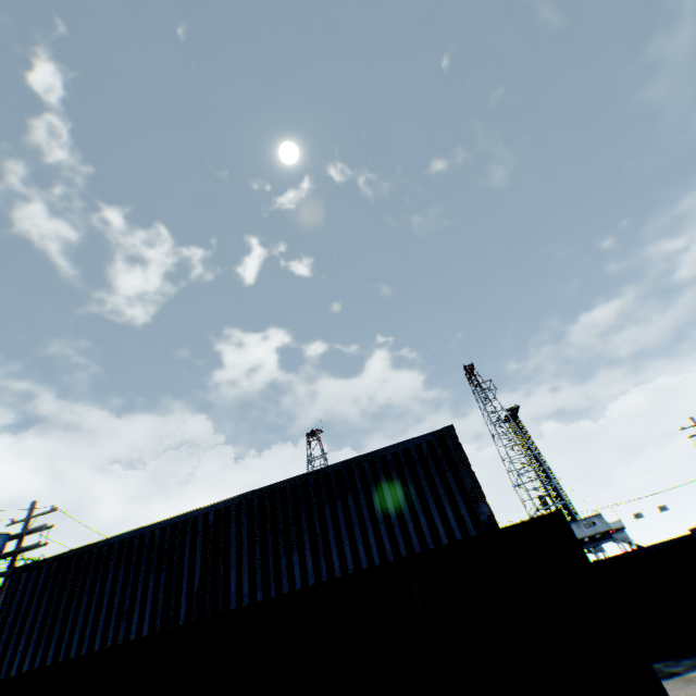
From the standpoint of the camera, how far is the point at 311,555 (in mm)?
7703

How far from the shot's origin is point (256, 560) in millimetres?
7930

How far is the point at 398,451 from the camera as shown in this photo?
28.1 ft

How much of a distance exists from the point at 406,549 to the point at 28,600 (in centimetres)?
962

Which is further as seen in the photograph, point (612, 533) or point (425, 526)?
point (612, 533)

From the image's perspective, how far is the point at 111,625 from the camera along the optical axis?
25.9 feet

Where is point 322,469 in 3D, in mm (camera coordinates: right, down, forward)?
(-646, 3065, 8797)

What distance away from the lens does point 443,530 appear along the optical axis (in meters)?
7.32

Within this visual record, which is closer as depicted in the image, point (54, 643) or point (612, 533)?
point (54, 643)

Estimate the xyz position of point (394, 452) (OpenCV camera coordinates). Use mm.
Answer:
(1141, 2592, 8594)

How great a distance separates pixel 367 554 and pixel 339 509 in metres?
1.10

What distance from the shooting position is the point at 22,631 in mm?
8375

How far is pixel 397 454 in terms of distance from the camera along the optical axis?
28.1 ft

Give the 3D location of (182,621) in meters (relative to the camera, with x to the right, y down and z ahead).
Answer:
(-3.61, 5.96, 7.58)

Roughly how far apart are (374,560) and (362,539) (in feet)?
1.53

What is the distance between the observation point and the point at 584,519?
1591 inches

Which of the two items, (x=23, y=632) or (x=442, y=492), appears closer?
(x=442, y=492)

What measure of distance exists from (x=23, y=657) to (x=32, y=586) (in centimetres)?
152

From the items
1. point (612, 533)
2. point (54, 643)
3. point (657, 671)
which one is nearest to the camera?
point (54, 643)

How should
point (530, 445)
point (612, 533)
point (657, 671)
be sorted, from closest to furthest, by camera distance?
1. point (657, 671)
2. point (612, 533)
3. point (530, 445)

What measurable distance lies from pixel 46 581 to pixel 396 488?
937 cm

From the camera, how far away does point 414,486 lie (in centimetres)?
798

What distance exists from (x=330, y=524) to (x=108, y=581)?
18.8 feet
